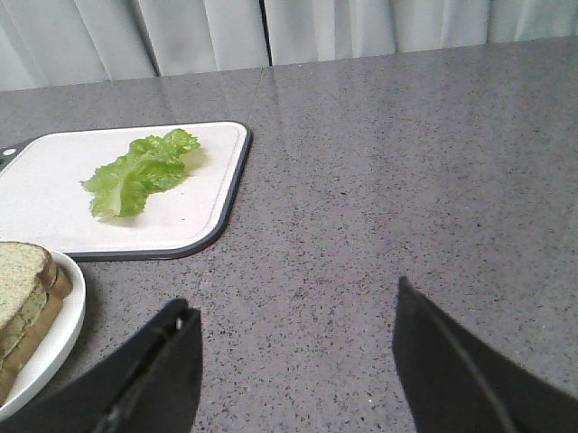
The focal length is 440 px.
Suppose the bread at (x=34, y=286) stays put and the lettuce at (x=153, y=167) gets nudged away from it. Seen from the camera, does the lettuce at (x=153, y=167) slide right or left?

right

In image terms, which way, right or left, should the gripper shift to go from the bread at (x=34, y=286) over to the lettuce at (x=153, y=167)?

right

